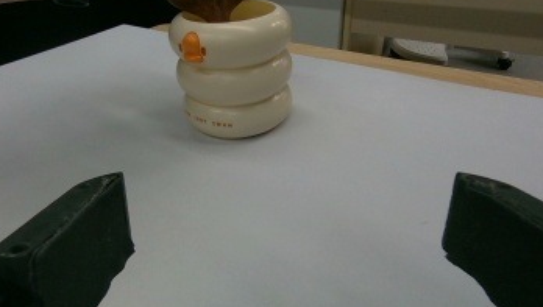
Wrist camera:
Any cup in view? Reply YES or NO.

YES

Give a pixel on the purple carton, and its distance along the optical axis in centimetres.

can't see any purple carton

